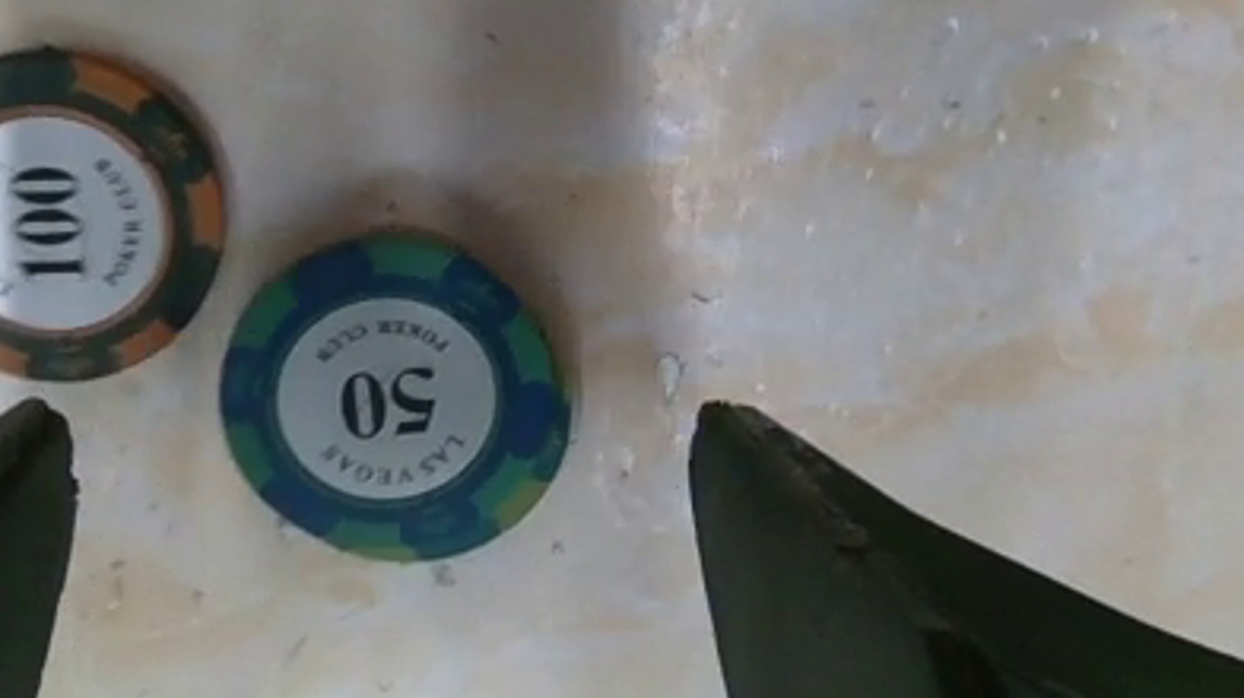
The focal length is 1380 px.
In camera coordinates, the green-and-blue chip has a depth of 17cm.
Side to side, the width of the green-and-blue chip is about 4cm.
